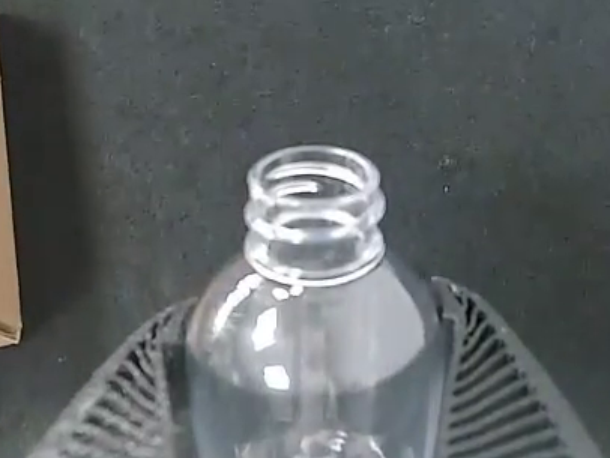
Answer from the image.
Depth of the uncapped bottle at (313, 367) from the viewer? Approximately 0.107 m.
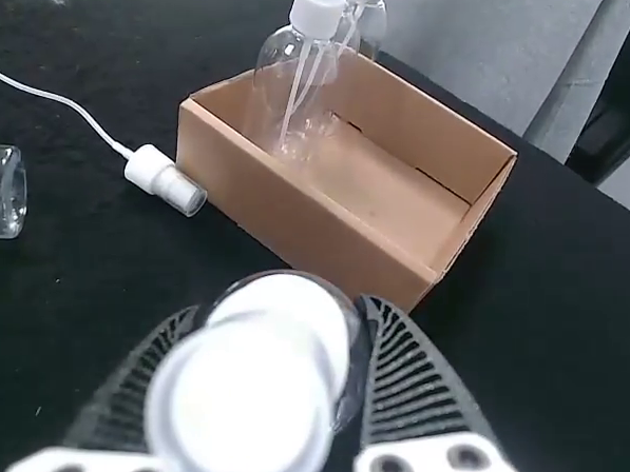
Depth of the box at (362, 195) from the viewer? Approximately 0.307 m.
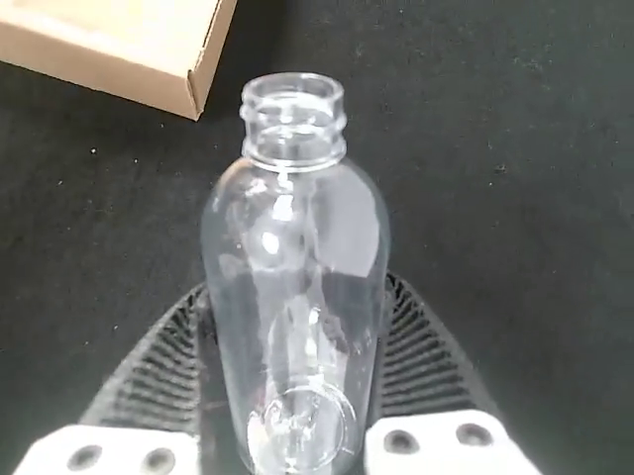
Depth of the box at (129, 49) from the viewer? Approximately 0.179 m.
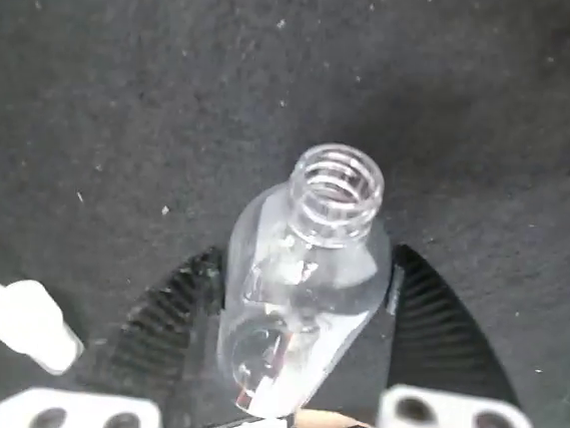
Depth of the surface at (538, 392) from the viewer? Approximately 0.213 m.
